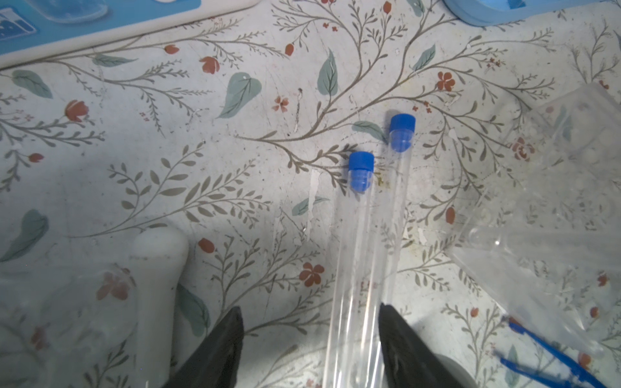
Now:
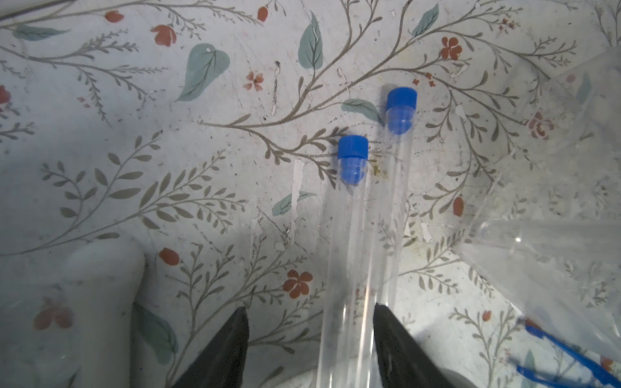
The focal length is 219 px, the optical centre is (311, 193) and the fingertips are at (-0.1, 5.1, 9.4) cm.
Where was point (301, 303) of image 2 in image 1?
[313, 291]
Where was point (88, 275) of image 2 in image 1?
[151, 254]
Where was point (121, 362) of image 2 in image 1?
[167, 330]
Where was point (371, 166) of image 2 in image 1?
[375, 177]
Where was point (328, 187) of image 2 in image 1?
[339, 194]
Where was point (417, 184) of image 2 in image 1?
[415, 194]
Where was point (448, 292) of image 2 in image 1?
[440, 289]
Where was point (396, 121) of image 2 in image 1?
[397, 141]
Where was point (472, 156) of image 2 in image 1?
[462, 172]
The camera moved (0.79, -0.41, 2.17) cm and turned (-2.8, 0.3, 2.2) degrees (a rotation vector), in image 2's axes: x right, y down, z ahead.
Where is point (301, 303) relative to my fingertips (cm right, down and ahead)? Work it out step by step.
Match in image 1: (313, 291)
Lens distortion: small
Without the rotation = (313, 291) rotated by (2.8, -0.3, -2.2) degrees = (315, 278)
Disparity in y = 278 - 303 = -25 px
Pixels from centre = 278 - 193 = 85 px
Depth = (focal length · move down - pixels from centre · move ahead) / disparity = (219 · (-0.41) - 85 · 2.17) / (-25) = (-89.79 - 184.45) / (-25) = -274.24 / (-25) = 11.0 cm
Right of the camera ≈ -0.5 cm
Down from the camera ≈ 5.1 cm
Offset = (right, down, depth) - fingertips = (-0.5, 5.1, 11.0) - (-0.1, 5.1, 9.4) = (-0.4, 0.0, 1.6) cm
If I closed now, would that point be between the fingertips? maybe
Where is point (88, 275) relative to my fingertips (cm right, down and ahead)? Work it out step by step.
Match in image 1: (151, 254)
Lens distortion: small
Without the rotation = (151, 254) rotated by (2.8, -0.3, -2.2) degrees = (154, 249)
Disparity in x = 154 - 88 = 66 px
Pixels from centre = 154 - 311 = -157 px
Depth = (focal length · move right - pixels from centre · move ahead) / disparity = (219 · 0.79 - (-157) · 2.17) / 66 = (173.01 - (-340.69)) / 66 = 513.7 / 66 = 7.8 cm
Right of the camera ≈ -8.0 cm
Down from the camera ≈ 2.7 cm
Offset = (right, down, depth) - fingertips = (-8.0, 2.7, 7.8) - (-0.1, 5.1, 9.4) = (-7.9, -2.4, -1.6) cm
If I closed now, would that point be between the fingertips? no
